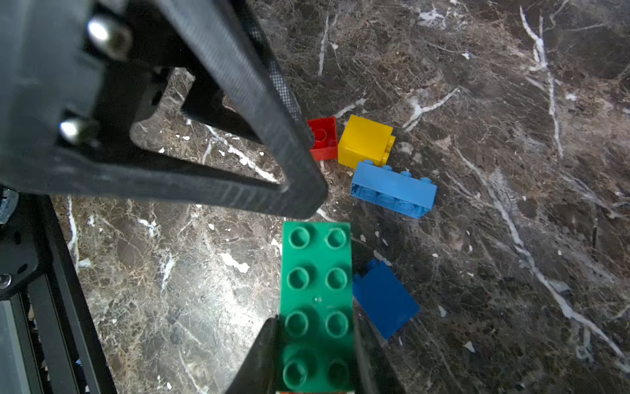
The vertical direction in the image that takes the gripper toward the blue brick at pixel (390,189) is up.
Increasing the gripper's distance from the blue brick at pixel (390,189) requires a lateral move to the left.
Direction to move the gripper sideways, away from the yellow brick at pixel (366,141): left.
